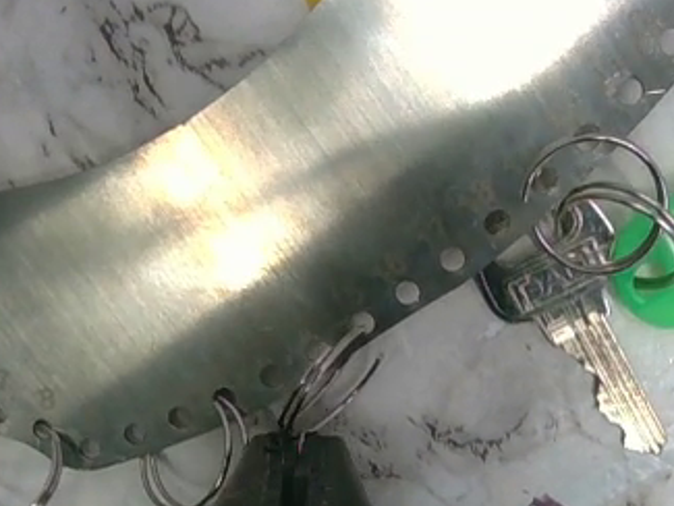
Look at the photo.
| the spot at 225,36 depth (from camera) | 14.6 cm. |
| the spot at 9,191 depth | 14.5 cm. |
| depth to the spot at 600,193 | 13.6 cm. |
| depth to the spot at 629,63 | 13.4 cm. |
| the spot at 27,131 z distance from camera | 15.0 cm. |
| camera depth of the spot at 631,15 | 13.3 cm. |
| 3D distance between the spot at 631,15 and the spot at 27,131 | 10.5 cm. |
